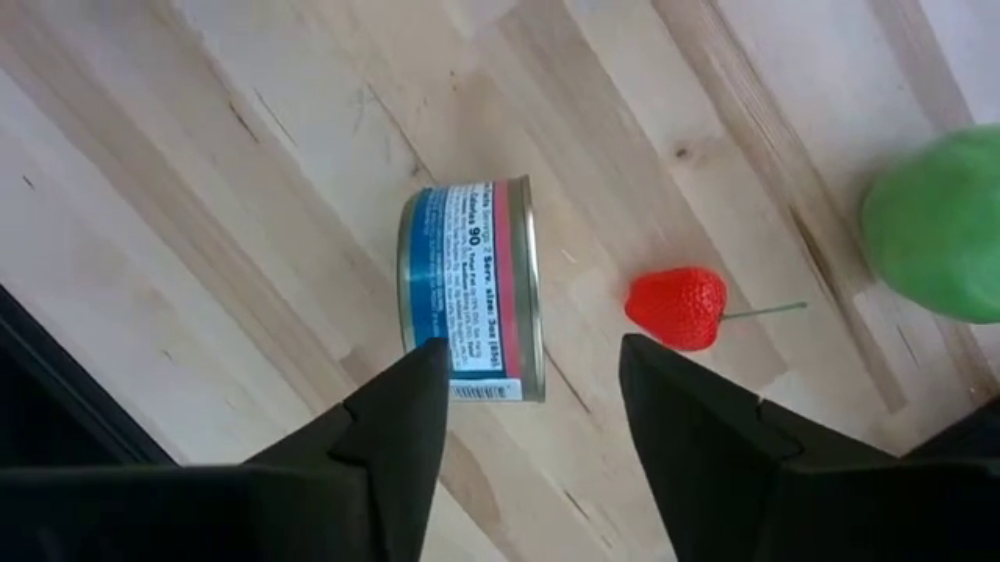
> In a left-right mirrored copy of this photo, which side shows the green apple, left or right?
left
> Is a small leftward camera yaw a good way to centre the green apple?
no
